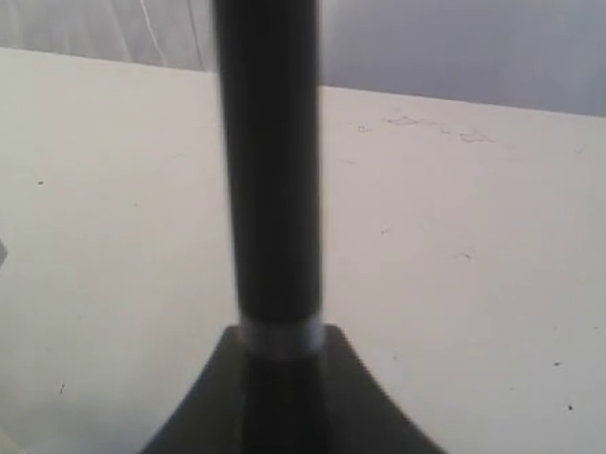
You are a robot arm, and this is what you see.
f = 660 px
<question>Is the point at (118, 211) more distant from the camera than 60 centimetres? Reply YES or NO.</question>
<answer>NO</answer>
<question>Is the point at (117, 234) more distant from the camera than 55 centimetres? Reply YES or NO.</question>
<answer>NO</answer>
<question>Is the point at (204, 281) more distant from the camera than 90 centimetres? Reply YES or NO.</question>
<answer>NO</answer>
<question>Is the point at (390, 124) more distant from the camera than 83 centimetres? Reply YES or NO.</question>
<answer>NO</answer>
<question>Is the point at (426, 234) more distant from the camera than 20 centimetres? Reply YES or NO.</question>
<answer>YES</answer>
